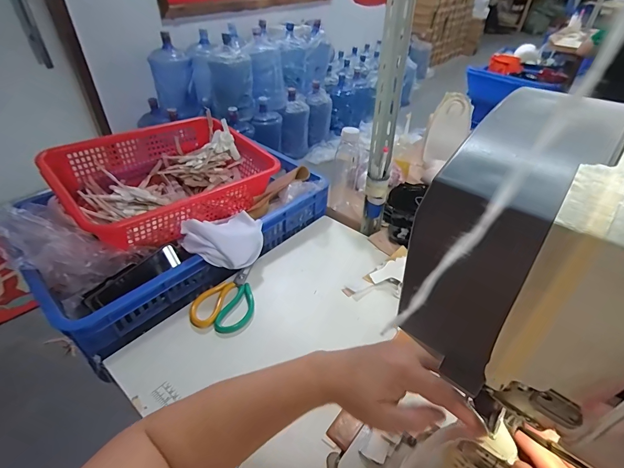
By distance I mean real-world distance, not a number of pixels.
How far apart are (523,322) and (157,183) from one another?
853 millimetres

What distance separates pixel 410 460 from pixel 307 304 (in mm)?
286

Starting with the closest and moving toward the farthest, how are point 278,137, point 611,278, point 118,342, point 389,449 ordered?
point 611,278
point 389,449
point 118,342
point 278,137

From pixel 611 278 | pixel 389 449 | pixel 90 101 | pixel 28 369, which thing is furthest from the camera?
pixel 90 101

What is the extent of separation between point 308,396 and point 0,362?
156.2cm

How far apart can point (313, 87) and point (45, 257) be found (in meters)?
2.175

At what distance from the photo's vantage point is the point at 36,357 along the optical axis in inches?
52.98

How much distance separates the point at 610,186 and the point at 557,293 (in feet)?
0.137

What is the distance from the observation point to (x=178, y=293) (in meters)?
0.636

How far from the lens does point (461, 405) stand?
0.894 ft

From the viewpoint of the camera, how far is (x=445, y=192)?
149 mm

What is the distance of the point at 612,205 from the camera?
11.7 centimetres

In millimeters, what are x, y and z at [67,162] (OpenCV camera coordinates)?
(-506, -147, 718)

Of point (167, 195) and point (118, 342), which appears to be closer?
point (118, 342)

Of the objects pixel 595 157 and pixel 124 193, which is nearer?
pixel 595 157

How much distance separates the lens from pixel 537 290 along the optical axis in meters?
0.135

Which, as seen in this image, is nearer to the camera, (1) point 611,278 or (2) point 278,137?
(1) point 611,278

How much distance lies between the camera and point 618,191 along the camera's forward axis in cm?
11.9

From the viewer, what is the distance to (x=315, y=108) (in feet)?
8.055

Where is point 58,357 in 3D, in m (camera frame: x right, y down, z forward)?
(-0.998, 0.484, 1.368)

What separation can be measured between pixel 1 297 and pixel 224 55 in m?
1.558

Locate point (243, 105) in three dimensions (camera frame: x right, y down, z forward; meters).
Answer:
(-0.410, -0.765, 2.066)

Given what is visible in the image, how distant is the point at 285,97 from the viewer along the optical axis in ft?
7.321
